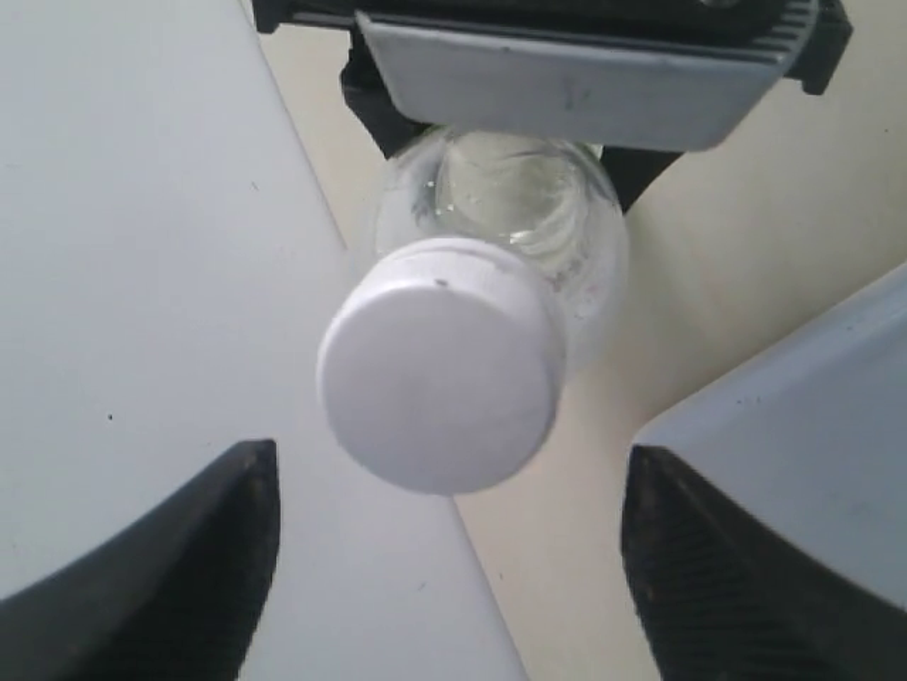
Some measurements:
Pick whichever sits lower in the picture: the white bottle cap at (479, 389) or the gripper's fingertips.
the gripper's fingertips
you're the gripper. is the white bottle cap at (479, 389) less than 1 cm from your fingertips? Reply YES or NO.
NO
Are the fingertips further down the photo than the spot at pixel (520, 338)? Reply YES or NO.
YES
